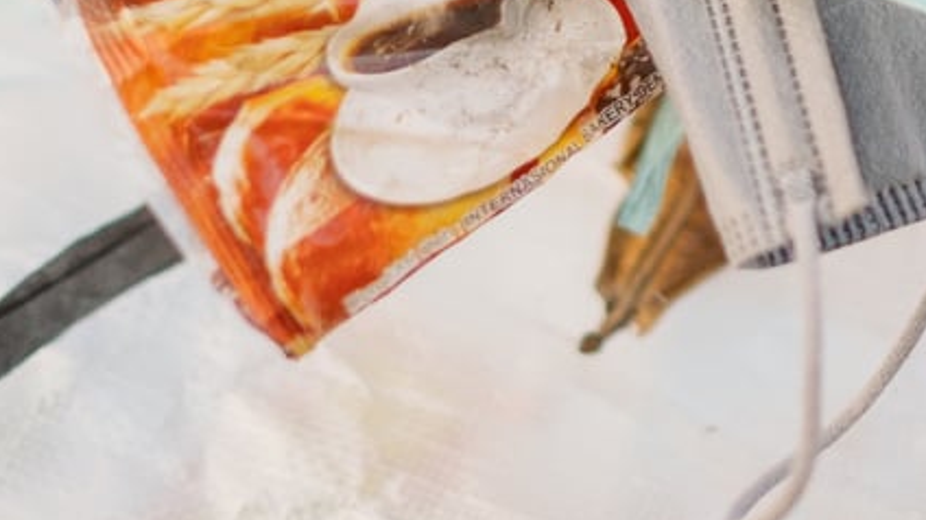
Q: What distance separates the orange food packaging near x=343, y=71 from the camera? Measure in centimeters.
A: 76.8
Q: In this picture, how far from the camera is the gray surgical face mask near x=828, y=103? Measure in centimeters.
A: 73.5
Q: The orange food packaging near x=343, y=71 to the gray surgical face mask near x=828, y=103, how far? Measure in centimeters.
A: 12.6
